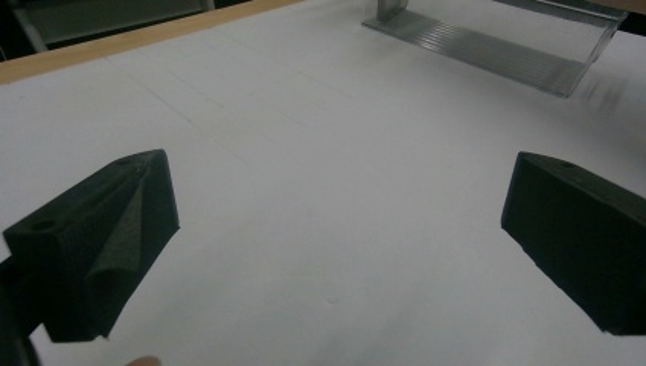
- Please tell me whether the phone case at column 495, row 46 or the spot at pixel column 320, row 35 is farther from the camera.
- the spot at pixel column 320, row 35
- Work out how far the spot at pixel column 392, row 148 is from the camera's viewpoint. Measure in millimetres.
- 247 mm
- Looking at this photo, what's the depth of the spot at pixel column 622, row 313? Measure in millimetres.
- 62 mm
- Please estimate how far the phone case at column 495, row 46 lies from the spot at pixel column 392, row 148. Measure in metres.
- 0.193 m
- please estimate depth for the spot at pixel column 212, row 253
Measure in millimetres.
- 176 mm
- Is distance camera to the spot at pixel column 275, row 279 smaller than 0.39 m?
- yes
